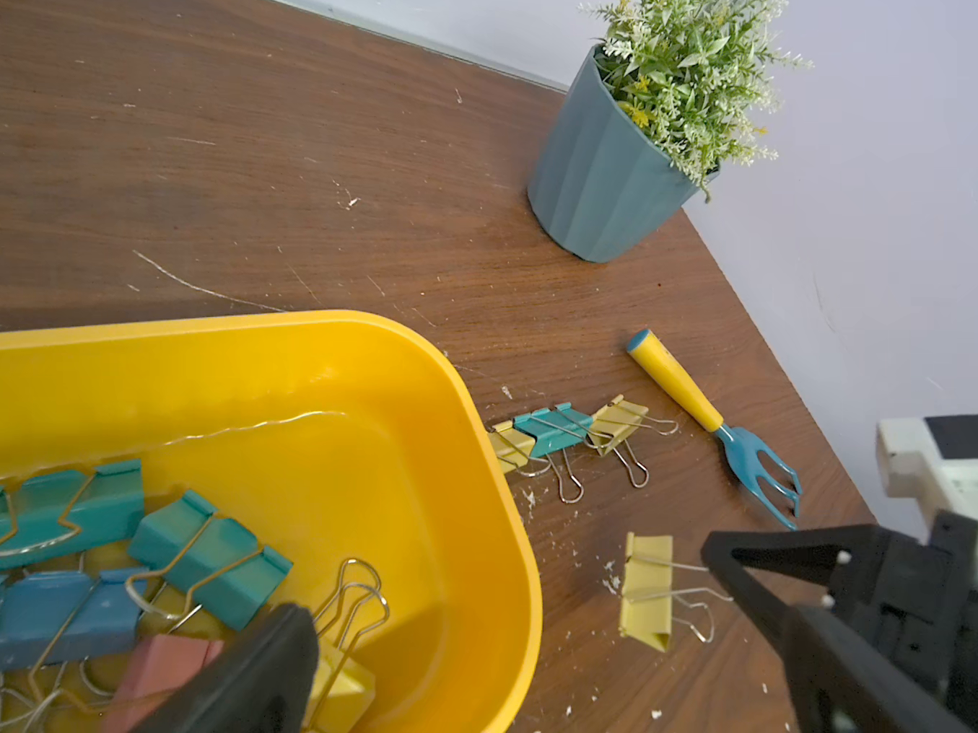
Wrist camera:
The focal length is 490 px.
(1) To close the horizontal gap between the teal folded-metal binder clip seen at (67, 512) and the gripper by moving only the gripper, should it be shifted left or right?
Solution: left
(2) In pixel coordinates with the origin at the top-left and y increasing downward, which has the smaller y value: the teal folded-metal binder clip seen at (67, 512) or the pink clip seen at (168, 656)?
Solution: the teal folded-metal binder clip
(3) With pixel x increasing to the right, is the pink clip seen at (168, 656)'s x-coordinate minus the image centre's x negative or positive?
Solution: negative
